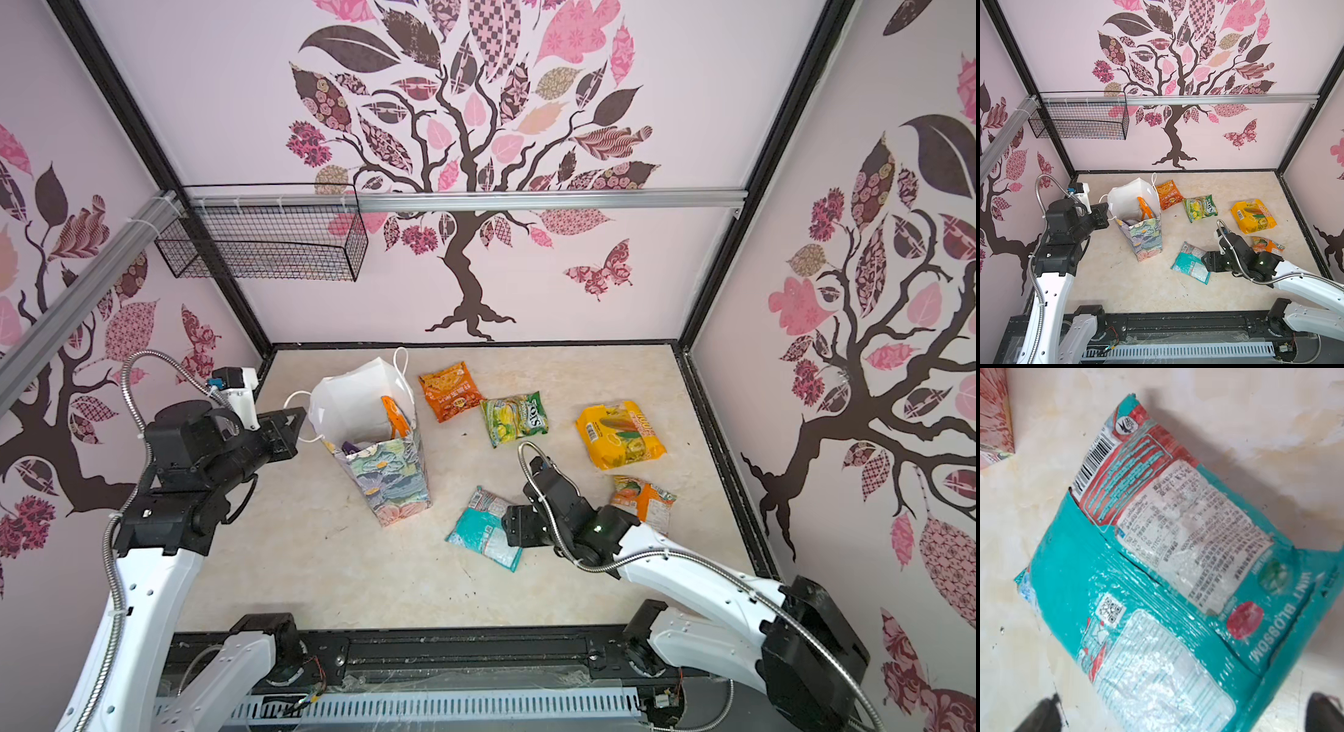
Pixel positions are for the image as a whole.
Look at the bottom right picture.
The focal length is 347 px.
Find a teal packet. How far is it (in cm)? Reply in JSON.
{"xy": [1171, 592], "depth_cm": 14.6}
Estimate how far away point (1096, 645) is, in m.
0.164
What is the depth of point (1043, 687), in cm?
21.5
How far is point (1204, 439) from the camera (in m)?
0.187
